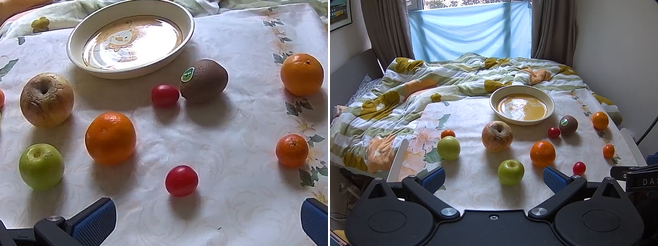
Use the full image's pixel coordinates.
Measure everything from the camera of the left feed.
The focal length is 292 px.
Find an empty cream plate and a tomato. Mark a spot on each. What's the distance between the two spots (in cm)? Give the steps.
Empty cream plate: pixel (131, 38), depth ≈ 43.4 cm
Tomato: pixel (181, 180), depth ≈ 27.4 cm
Gap in the image plane ≈ 21.5 cm
Depth gap = 43.4 − 27.4 = 16.0 cm
Distance = √(gap in the image plane² + depth gap²) = √(21.5² + 16.0²) = 26.8 cm
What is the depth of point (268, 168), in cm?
30.4
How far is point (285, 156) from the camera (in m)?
0.293
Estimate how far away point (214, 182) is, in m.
0.296
